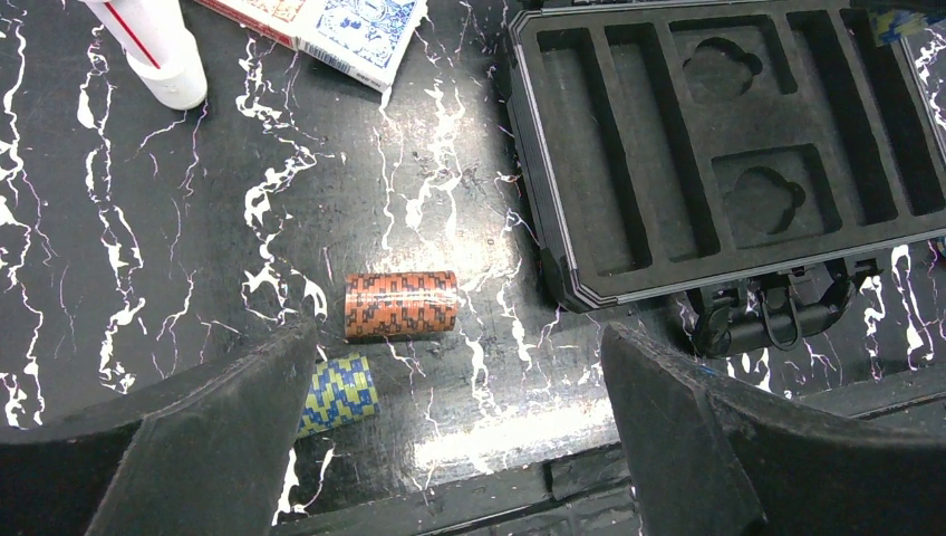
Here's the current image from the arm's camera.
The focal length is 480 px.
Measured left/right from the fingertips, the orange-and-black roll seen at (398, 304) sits 3.7 cm to the left.
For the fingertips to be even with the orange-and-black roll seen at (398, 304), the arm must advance 8.9 cm.
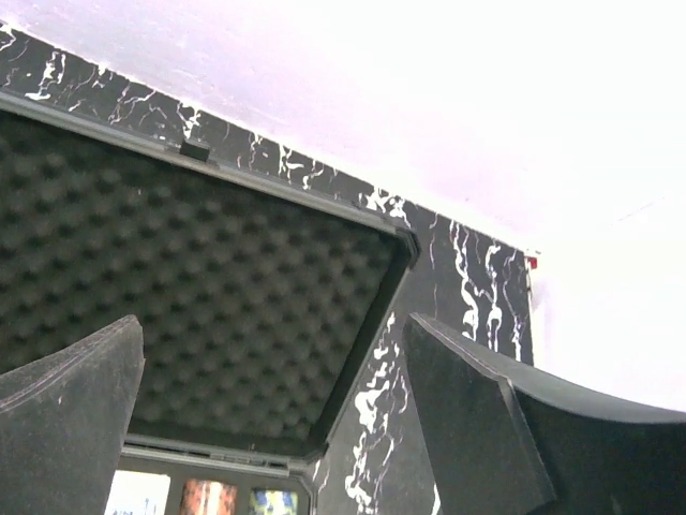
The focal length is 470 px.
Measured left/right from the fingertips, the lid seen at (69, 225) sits 13.0 cm to the left.
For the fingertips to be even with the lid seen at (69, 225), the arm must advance 12.7 cm.
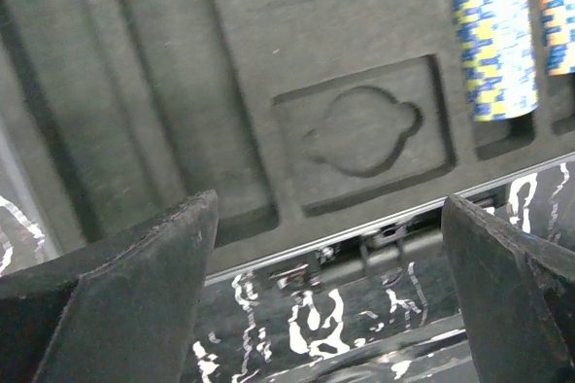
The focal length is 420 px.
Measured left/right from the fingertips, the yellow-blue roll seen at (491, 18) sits 8.1 cm to the right.
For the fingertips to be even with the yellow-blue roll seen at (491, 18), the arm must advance 10.3 cm.
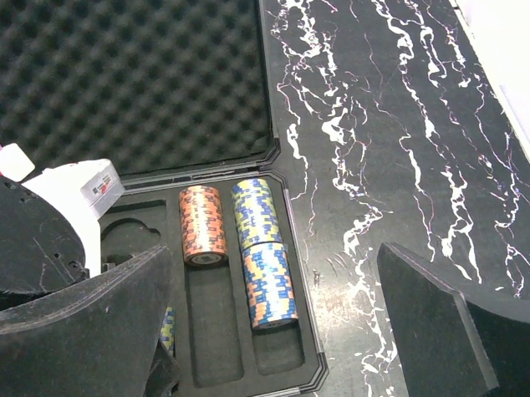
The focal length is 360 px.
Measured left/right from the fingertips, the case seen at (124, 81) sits 14.7 cm to the left.
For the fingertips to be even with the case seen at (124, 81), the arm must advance 23.6 cm.
